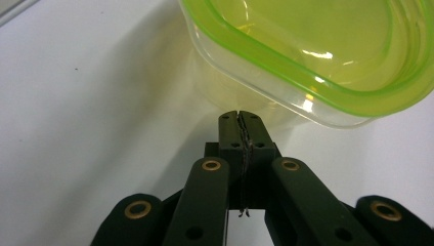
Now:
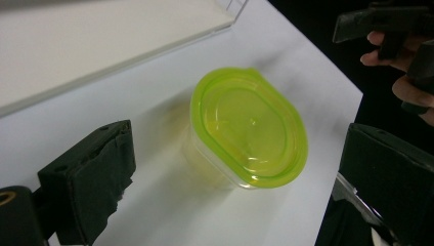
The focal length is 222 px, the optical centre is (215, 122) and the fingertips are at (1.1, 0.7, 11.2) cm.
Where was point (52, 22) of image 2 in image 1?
out of view
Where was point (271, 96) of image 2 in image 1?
out of view
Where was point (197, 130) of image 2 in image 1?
[203, 26]
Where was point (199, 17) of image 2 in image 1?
out of view
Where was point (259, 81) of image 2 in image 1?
out of view
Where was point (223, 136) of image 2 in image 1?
[259, 29]
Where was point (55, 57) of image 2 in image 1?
out of view
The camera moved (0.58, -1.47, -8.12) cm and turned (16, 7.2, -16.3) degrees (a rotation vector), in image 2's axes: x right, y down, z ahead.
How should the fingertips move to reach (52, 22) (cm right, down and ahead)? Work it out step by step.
In image 1: out of view, so can't triangulate
Estimated depth ≈ 19.0 cm
Right of the camera ≈ -14.1 cm
Down from the camera ≈ -8.7 cm
Offset = (right, down, depth) - fingertips = (-14.1, -8.7, 19.0) - (1.1, 0.7, 11.2) = (-15.2, -9.4, 7.8) cm
Between the fingers? no
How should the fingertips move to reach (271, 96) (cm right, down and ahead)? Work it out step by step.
In image 1: out of view, so can't triangulate
Estimated depth ≈ 19.8 cm
Right of the camera = (x - centre x) × depth / focal length = (271 - 215) × 19.8 / 222 = 5.0 cm
Down from the camera = (y - centre y) × depth / focal length = (96 - 122) × 19.8 / 222 = -2.3 cm
Offset = (right, down, depth) - fingertips = (5.0, -2.3, 19.8) - (1.1, 0.7, 11.2) = (3.9, -3.0, 8.6) cm
Between the fingers? no
